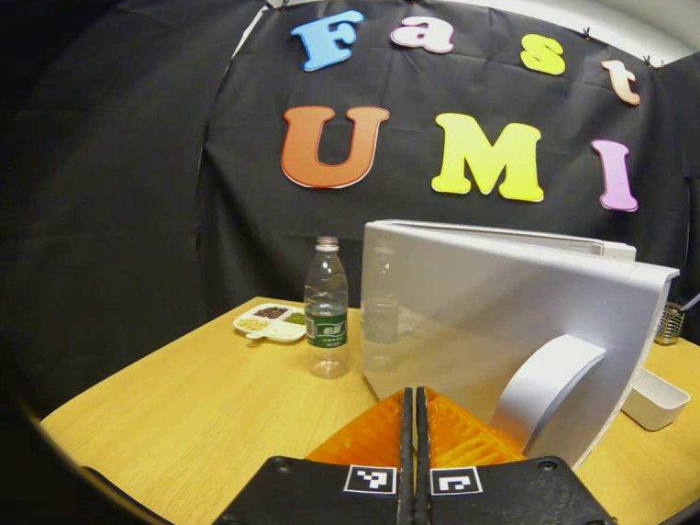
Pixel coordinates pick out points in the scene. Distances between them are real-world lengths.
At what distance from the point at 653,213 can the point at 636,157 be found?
243mm

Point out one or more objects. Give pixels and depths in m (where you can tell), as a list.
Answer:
- curved handle (546, 382): 0.085 m
- divided dish (271, 324): 0.556 m
- water bottle (326, 310)
- microwave door (501, 313)

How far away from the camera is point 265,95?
765 mm

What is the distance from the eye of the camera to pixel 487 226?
0.762 m

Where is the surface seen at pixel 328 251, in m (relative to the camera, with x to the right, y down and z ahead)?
(-0.028, -0.017, 0.386)

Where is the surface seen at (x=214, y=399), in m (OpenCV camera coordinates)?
(-0.185, 0.190, 0.308)

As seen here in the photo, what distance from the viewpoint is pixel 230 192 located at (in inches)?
30.87

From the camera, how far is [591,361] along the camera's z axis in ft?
0.259

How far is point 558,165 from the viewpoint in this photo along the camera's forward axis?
68.1cm

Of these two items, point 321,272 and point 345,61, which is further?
point 345,61

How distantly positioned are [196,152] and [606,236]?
1279 mm

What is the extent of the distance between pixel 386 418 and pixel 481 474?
5.7cm

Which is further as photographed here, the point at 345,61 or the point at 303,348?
the point at 345,61

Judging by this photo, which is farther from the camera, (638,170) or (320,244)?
(638,170)

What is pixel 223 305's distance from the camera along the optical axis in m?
0.843

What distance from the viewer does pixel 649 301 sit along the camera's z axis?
64 mm

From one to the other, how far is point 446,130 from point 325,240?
0.629 m

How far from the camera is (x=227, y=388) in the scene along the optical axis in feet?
1.113
